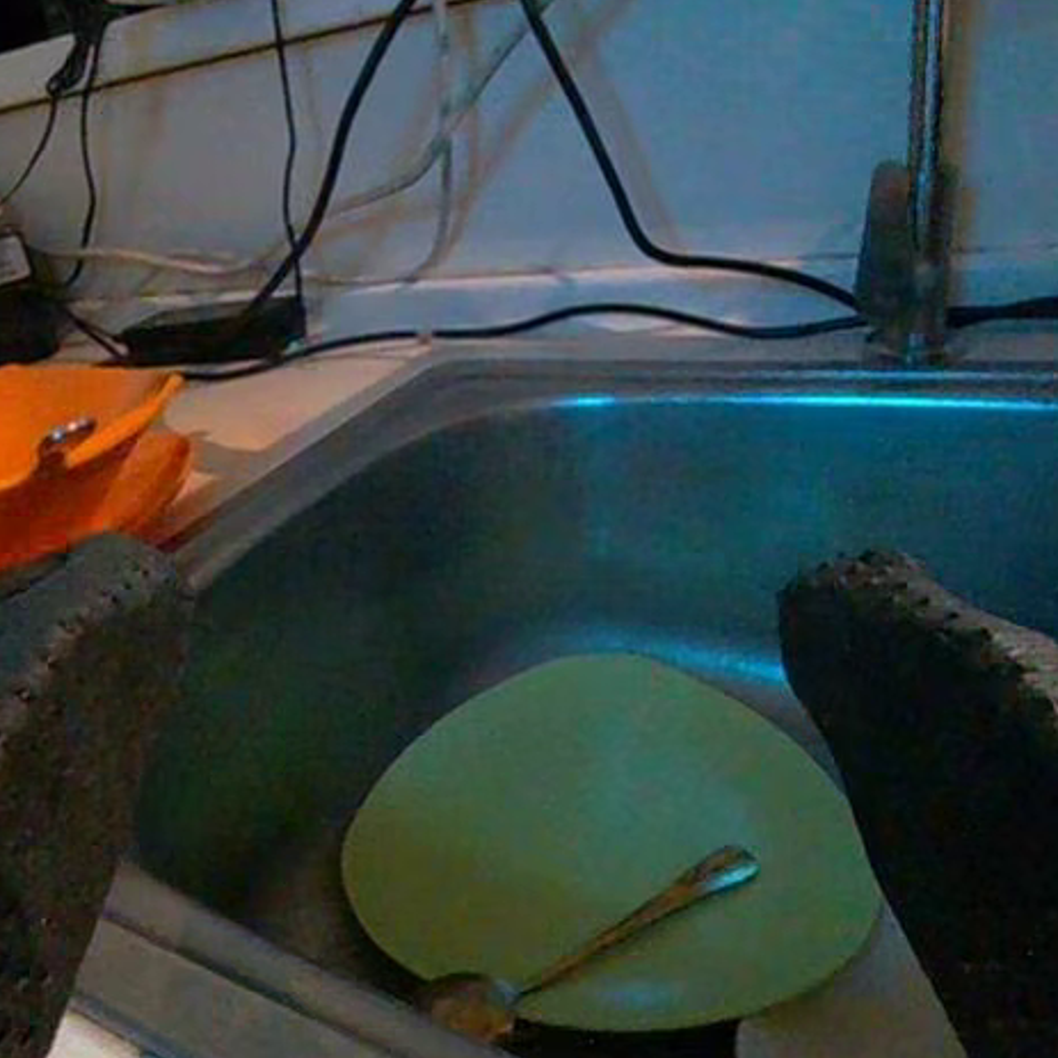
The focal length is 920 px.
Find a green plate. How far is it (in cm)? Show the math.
Position in the image: (604, 837)
Edge pixels: (394, 761), (860, 949)
Size in pixels = sqrt((860 - 394)^2 + (949 - 761)^2) = 502 px
True size ≈ 23.0 cm
Distance = focal length * true size / size in pixels = 920 * 23.0 / 502 = 42.2 cm
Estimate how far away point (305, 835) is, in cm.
42.4
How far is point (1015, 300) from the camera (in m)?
0.46
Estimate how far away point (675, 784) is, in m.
0.43
